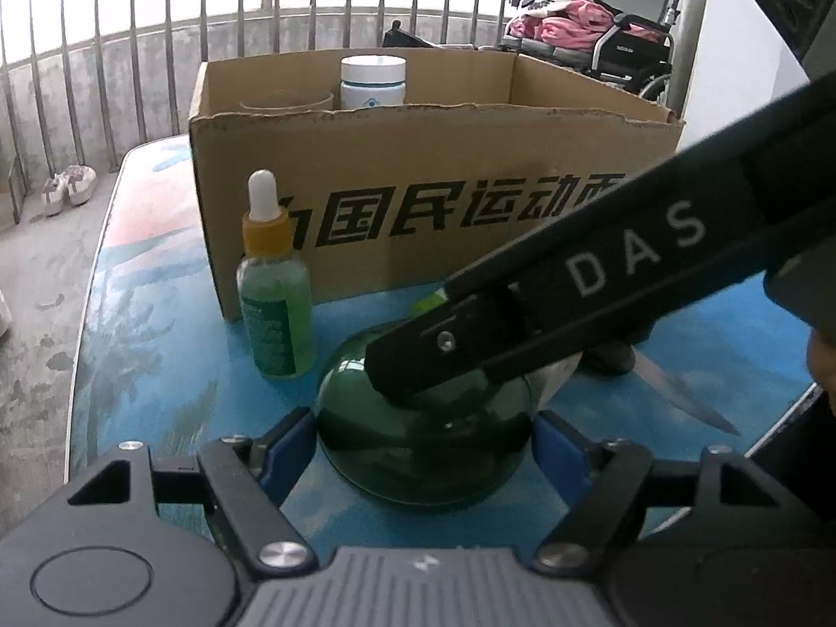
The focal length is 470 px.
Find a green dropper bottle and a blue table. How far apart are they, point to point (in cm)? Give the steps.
Green dropper bottle: pixel (273, 299), depth ≈ 17.7 cm
Blue table: pixel (180, 381), depth ≈ 19.6 cm
Offset across the image ≈ 6.6 cm
Depth offset = 19.6 − 17.7 = 1.9 cm
Straight-line distance = √(offset across the image² + depth offset²) = √(6.6² + 1.9²) = 6.9 cm
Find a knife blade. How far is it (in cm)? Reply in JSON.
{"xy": [686, 394], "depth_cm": 21.8}
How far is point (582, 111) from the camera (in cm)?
23.5
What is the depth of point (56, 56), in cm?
130.8
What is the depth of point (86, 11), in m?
1.266
